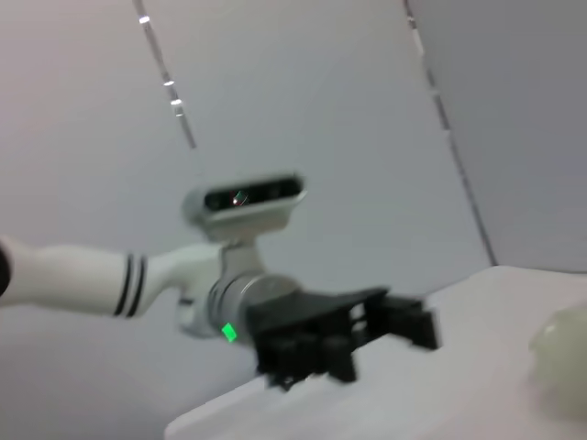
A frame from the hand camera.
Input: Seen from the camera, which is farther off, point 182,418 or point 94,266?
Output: Point 182,418
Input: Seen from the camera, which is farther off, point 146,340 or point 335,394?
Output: Point 146,340
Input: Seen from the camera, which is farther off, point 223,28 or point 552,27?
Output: Point 223,28
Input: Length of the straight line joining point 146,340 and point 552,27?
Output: 68.8 cm
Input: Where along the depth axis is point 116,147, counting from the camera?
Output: 82.8 cm
